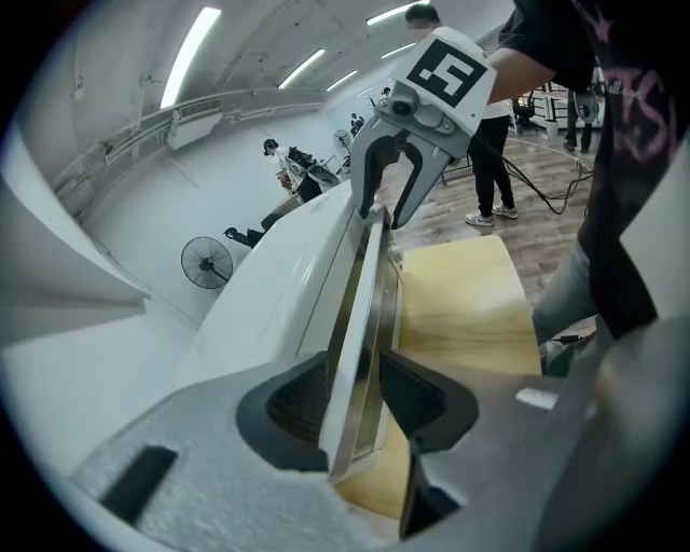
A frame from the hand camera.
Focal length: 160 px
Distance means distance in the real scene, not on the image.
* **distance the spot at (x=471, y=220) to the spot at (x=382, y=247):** 5 ft
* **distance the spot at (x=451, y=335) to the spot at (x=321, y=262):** 1 ft
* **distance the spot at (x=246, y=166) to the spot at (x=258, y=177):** 1 ft
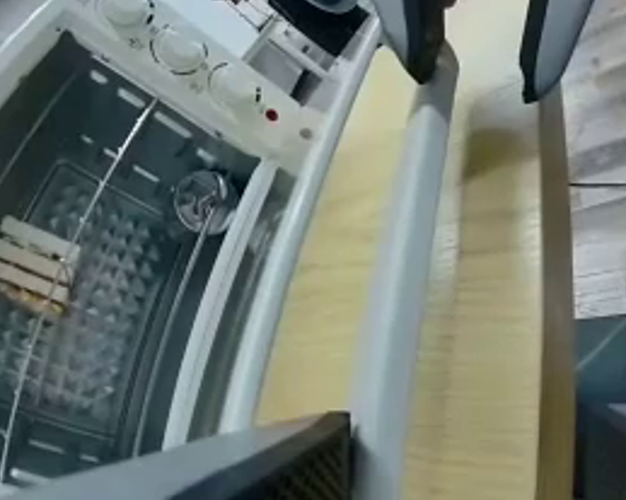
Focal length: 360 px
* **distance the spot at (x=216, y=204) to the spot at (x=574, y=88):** 4 ft
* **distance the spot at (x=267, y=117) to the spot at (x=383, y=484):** 1 ft
